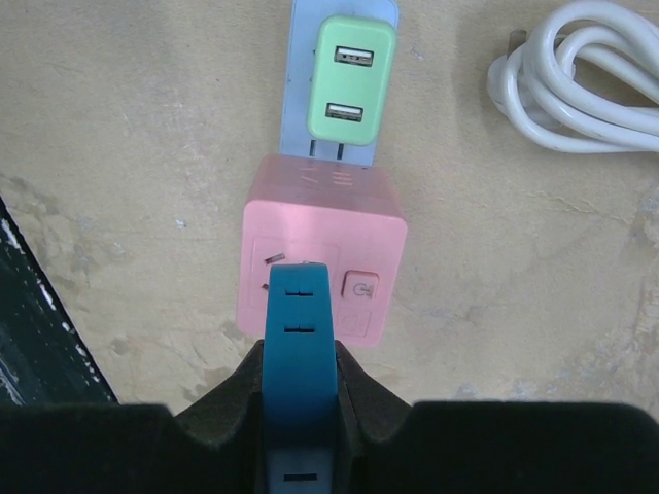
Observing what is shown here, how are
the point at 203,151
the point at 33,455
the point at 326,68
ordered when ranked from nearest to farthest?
the point at 33,455, the point at 326,68, the point at 203,151

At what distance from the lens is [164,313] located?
28.2 centimetres

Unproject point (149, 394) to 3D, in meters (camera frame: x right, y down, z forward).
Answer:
(-0.131, 0.107, 0.316)

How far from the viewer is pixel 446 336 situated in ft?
0.96

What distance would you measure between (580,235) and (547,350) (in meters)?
0.08

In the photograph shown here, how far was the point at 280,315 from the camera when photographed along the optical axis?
111mm

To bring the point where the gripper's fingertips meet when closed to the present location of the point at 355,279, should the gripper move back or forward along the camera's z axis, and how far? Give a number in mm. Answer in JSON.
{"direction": "forward", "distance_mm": 19}

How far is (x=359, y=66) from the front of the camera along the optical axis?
147 millimetres

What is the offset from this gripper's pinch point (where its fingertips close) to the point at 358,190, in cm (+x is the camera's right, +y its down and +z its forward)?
(2.1, -5.0, 2.9)

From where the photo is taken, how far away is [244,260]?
0.539 feet

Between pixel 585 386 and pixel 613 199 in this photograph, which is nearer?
pixel 613 199

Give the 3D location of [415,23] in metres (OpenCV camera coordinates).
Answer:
(0.039, -0.102, 0.207)

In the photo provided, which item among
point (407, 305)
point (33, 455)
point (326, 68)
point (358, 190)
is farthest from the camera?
point (407, 305)

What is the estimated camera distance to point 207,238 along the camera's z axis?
25.7 cm

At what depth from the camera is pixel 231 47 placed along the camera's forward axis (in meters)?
0.21

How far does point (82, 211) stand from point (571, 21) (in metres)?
0.25

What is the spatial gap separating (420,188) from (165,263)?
15.5 centimetres

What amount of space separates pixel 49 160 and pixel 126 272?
0.249 feet

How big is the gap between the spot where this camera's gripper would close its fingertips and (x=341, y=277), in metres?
0.03

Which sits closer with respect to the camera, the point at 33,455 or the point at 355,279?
the point at 33,455

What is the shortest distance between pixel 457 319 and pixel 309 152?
0.15m

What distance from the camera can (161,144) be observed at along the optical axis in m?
0.23

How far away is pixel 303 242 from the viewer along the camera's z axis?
0.16 metres

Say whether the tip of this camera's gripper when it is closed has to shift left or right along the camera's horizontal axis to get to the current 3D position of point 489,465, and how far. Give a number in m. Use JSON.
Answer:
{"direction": "right", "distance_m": 0.021}

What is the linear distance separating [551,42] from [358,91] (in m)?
0.08

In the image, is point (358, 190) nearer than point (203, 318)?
Yes

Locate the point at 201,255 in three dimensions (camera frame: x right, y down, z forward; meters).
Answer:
(-0.076, 0.005, 0.263)
